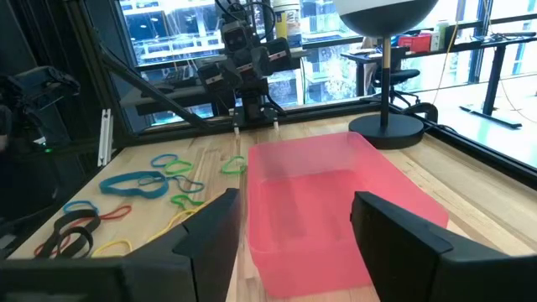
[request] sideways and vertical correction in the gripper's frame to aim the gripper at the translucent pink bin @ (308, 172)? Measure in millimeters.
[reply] Right by 48 mm / down by 144 mm
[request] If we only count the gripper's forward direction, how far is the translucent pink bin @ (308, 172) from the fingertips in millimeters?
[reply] Approximately 335 mm
